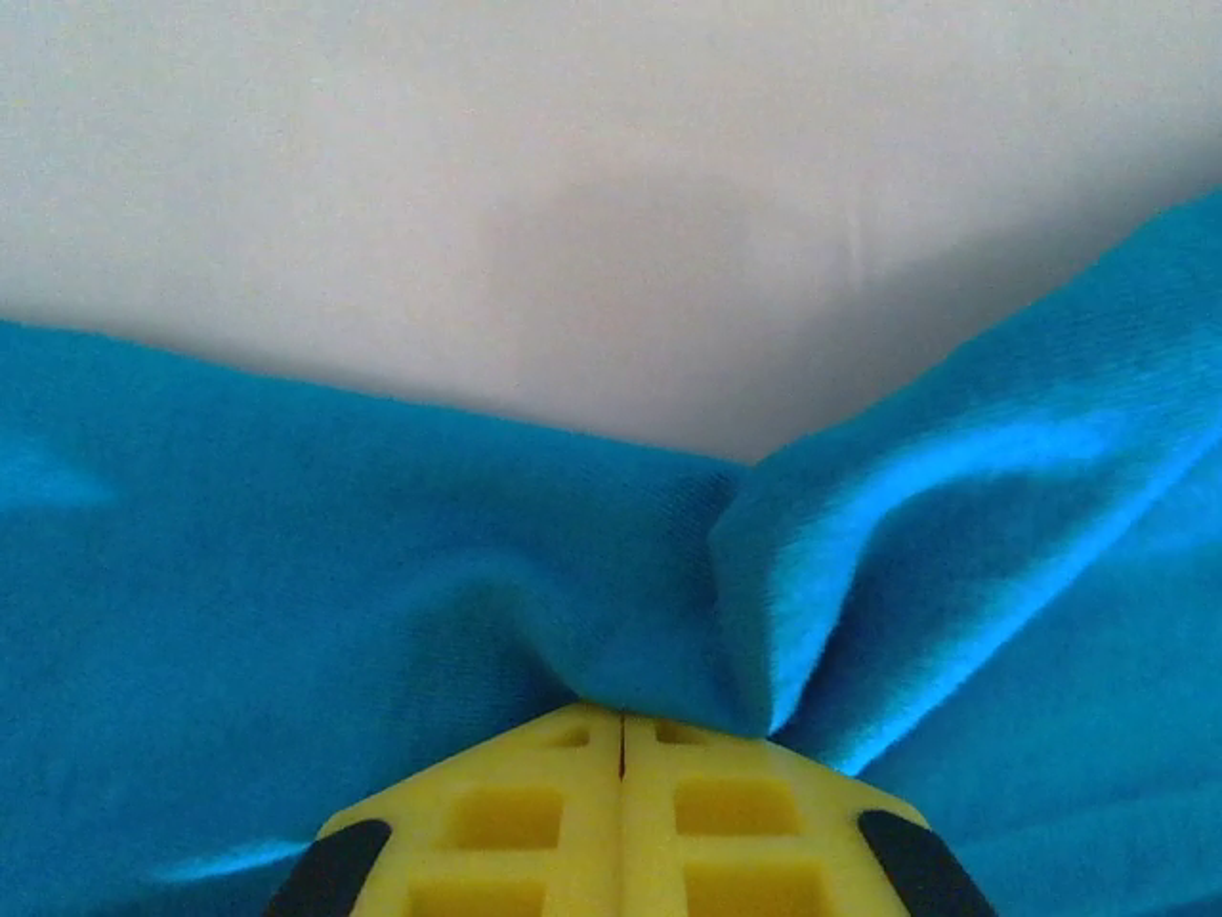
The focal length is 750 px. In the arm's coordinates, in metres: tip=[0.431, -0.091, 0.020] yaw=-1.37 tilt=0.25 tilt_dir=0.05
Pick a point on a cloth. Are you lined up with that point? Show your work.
Cloth: pixel (281, 591)
Going straight down, the gripper lands at: (623, 729)
Gap right in the image ≈ -0.042 m
Gap up in the image ≈ 0.018 m
Image right, in the arm's axes = (cos(yaw), sin(yaw)) = (cos(-1.37), sin(-1.37)) = (0.199, -0.980)
Image up, in the arm's axes = (-sin(yaw), cos(yaw)) = (0.980, 0.199)
Move = gap right × image right + gap up × image up = -0.042 × (0.199, -0.980) + 0.018 × (0.980, 0.199) = (0.009, 0.045) m
Target = tip + move = (0.431, -0.091) + (0.009, 0.045) = (0.440, -0.046) m
Distance to move = √(0.009² + 0.045²) = 0.046 m
Lined up (within 0.02 m)? 0.046 ≥ 0.02, so no
